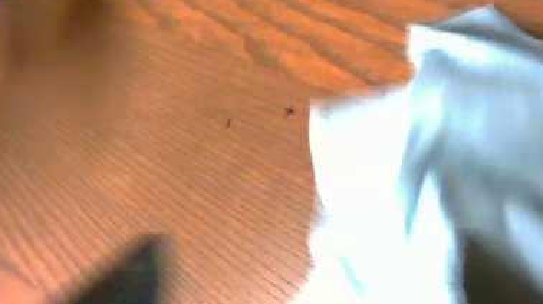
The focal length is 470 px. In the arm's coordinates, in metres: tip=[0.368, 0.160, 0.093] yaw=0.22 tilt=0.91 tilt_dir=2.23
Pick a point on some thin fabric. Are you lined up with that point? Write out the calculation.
Thin fabric: pixel (469, 158)
Spot straight below the gripper: (435, 275)
Error right in the image ≈ 0.018 m
Error up in the image ≈ 0.044 m
Image right, in the arm's axes = (cos(yaw), sin(yaw)) = (cos(0.22), sin(0.22)) = (0.976, 0.218)
Image up, in the arm's axes = (-sin(yaw), cos(yaw)) = (-0.218, 0.976)
Move = error right × image right + error up × image up = 0.018 × (0.976, 0.218) + 0.044 × (-0.218, 0.976) = (0.008, 0.047) m
Goal = tip + move = (0.368, 0.160) + (0.008, 0.047) = (0.376, 0.207) m
Length of the move = √(0.008² + 0.047²) = 0.048 m
Lined up (within 0.02 m)? 0.048 ≥ 0.02, so no
